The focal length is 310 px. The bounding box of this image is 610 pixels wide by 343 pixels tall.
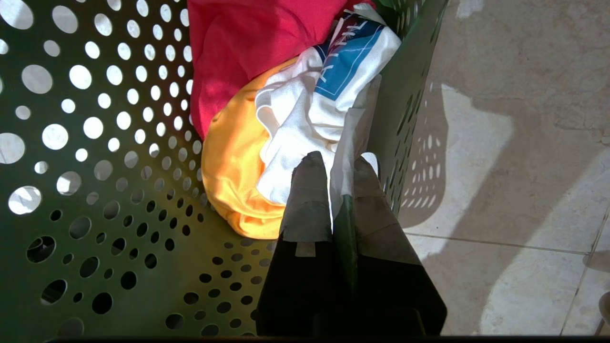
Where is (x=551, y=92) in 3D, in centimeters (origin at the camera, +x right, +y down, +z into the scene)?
(27.2, -9.0, 34.1)

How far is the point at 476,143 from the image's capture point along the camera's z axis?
0.378 m

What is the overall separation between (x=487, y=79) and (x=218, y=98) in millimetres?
314

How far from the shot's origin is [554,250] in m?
0.401

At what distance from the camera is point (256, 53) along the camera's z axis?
34.1 cm

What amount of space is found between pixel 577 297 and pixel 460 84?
338 mm

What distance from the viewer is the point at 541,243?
40.2cm

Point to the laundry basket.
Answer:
(96, 157)

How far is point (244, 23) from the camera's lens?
0.334m

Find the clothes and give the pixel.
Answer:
[267, 119]

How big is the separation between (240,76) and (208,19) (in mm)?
70

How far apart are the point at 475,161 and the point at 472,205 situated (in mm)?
61

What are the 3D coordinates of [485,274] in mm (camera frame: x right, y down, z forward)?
(255, 147, 438)

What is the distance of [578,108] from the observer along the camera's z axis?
1.120ft

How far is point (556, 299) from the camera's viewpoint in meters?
0.423

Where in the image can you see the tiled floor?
(500,143)

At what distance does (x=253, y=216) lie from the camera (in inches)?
15.51
